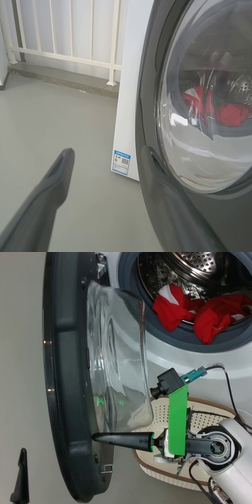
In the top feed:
Q: From where this photo was taken, how far away is the blue sticker at (122, 162)? Round it. Spell it out.
A: Sixty-one centimetres.
Q: will need to grip the blue sticker at (122, 162), how wide is it
Round it. Spell it out.
A: Six centimetres.
